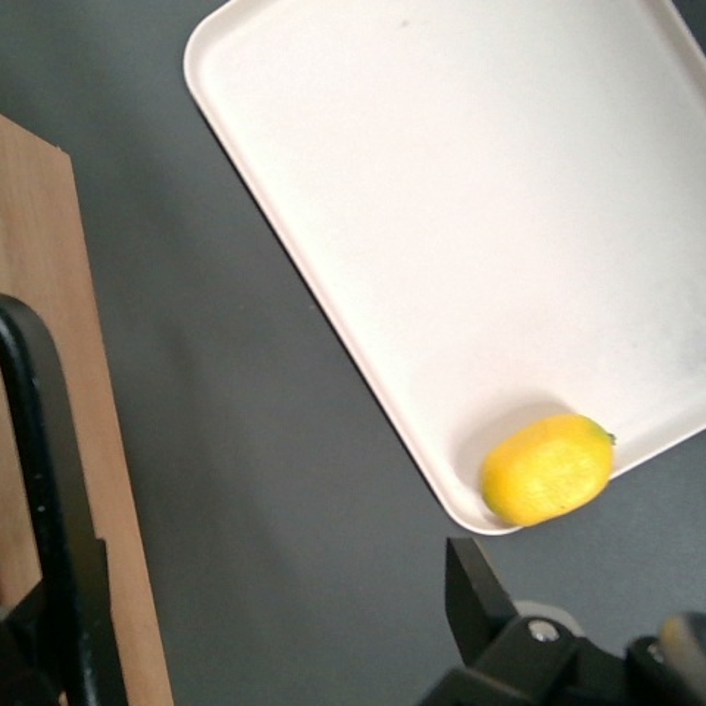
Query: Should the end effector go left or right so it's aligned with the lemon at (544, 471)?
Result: right
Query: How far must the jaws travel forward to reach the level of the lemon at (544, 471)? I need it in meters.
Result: 0.167
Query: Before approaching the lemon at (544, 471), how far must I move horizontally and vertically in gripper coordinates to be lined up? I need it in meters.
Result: right: 0.145, down: 0.036
